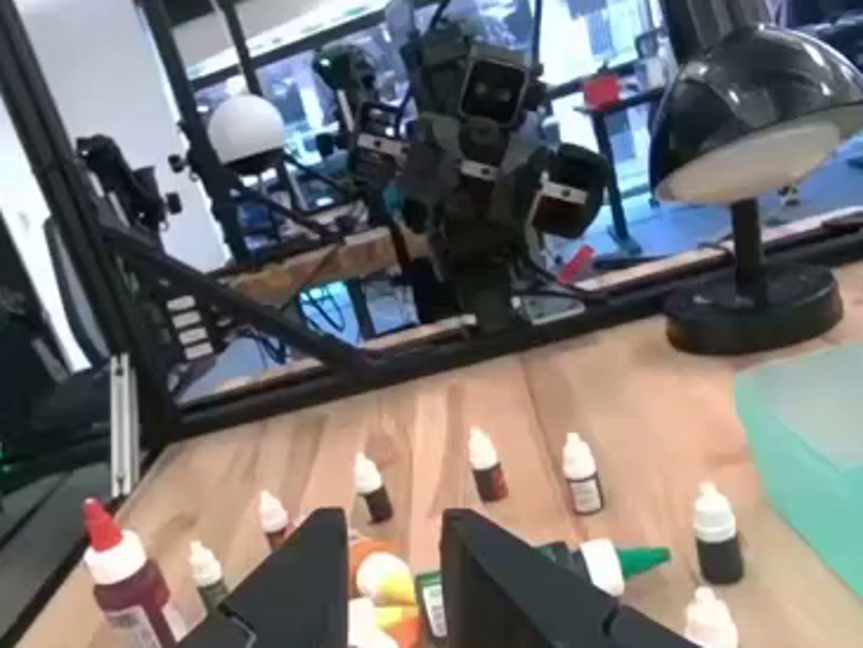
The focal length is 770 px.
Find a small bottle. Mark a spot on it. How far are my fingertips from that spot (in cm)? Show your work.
Where the fingertips would meet: at (413, 554), depth ≈ 10.9 cm
Small bottle: at (719, 545), depth ≈ 35.1 cm
Forward = object depth - fingertip depth = 35.1 - 10.9 = 24.2 cm
Right of the fingertips ≈ 16.4 cm
Down from the fingertips ≈ 3.7 cm
Straight-line distance = sqrt(forward^2 + right^2 + down^2) = sqrt(24.2^2 + 16.4^2 + 3.7^2) = 29.5 cm
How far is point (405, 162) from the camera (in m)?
0.553
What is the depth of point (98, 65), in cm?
288.3
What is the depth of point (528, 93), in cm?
54.9
